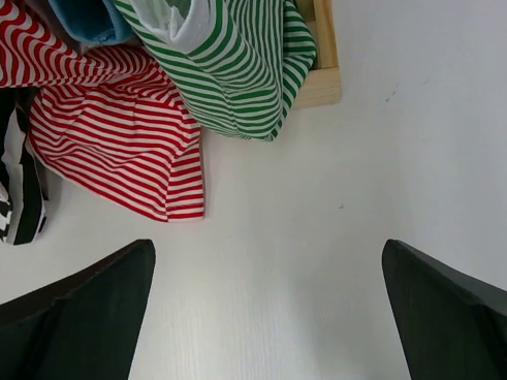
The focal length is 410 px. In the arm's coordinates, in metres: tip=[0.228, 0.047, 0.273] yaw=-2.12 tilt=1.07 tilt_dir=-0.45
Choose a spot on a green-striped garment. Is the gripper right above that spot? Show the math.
Green-striped garment: pixel (211, 7)
Where the gripper would land: (316, 266)
Error right in the image ≈ -0.018 m
Error up in the image ≈ 0.091 m
Image right, in the arm's axes = (cos(yaw), sin(yaw)) = (cos(-2.12), sin(-2.12)) = (-0.522, -0.853)
Image up, in the arm's axes = (-sin(yaw), cos(yaw)) = (0.853, -0.522)
Move = error right × image right + error up × image up = -0.018 × (-0.522, -0.853) + 0.091 × (0.853, -0.522) = (0.087, -0.032) m
Target = tip + move = (0.228, 0.047) + (0.087, -0.032) = (0.315, 0.015) m
Distance to move = √(0.087² + (-0.032)²) = 0.093 m
Lined up (within 0.02 m)? 0.093 ≥ 0.02, so no
